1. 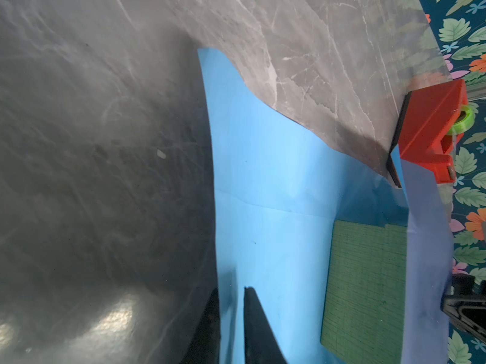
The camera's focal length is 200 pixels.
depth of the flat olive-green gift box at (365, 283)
19.0 cm
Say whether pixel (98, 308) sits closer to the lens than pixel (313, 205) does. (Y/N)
Y
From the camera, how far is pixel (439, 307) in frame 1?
21.4 cm
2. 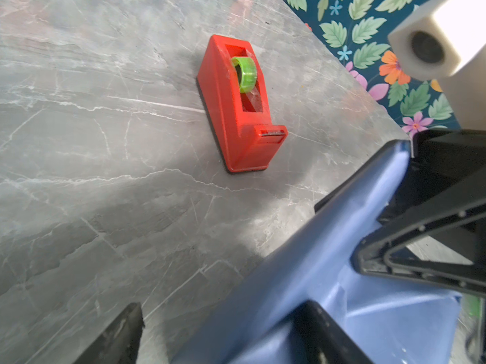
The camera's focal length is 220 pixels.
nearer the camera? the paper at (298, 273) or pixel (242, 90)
the paper at (298, 273)
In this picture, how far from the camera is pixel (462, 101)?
14.3 cm
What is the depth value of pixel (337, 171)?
38.1 cm
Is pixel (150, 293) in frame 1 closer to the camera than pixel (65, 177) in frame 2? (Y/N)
Y
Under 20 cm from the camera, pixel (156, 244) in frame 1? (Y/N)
Y
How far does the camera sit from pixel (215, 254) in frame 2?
22.7 cm
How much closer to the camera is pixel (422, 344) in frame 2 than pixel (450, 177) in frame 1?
17.9 cm
